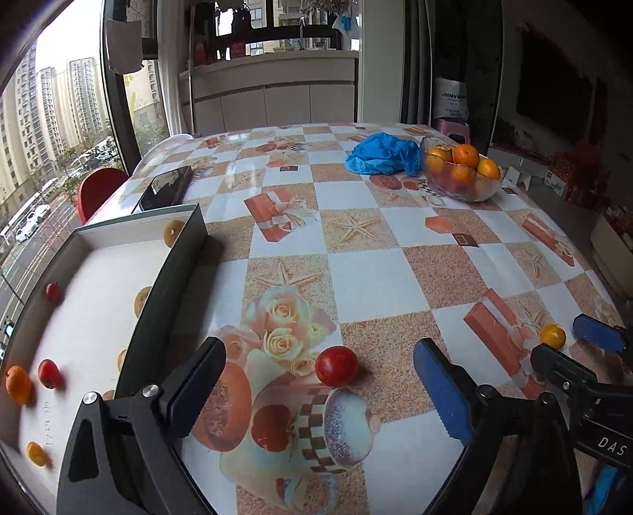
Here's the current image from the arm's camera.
Is the gap between the camera and pixel (379, 305) smaller than 70 mm? True or false?
Answer:
false
Is the gap between the camera and pixel (215, 392) smaller than 66 mm? True or false?
Answer:
false
Is the gap between the camera and pixel (144, 97) smaller than 530 mm? True or false?
Answer:
false
Is the gap between the camera and pixel (223, 78) smaller than 800 mm? True or false?
Answer:
false
Is the gap between the camera and pixel (339, 435) smaller than 70 mm? True or false?
Answer:
false
Is the gap between the camera and pixel (345, 113) smaller than 600 mm? True or false?
Answer:
false
